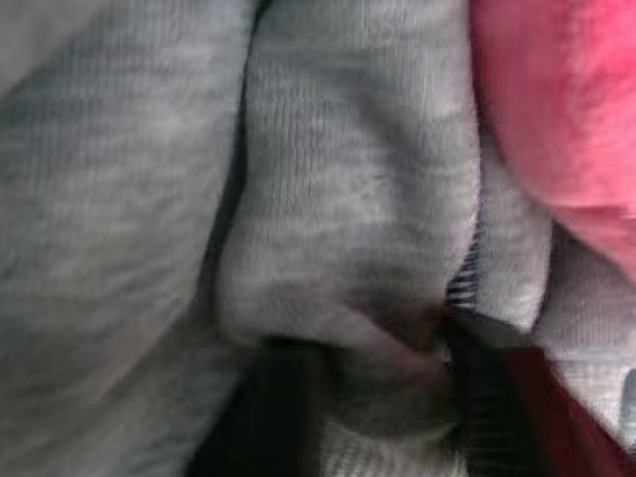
the spot at (145, 28) depth value - 67 mm
Euclidean distance the spot at (286, 144) to the spot at (518, 315) - 49 mm
the spot at (549, 61) ↔ the spot at (145, 28) distance - 45 mm
Distance (the spot at (113, 443), the spot at (457, 3)) - 67 mm
the spot at (282, 462) distance from lens - 65 mm
the spot at (113, 443) distance from lens - 76 mm
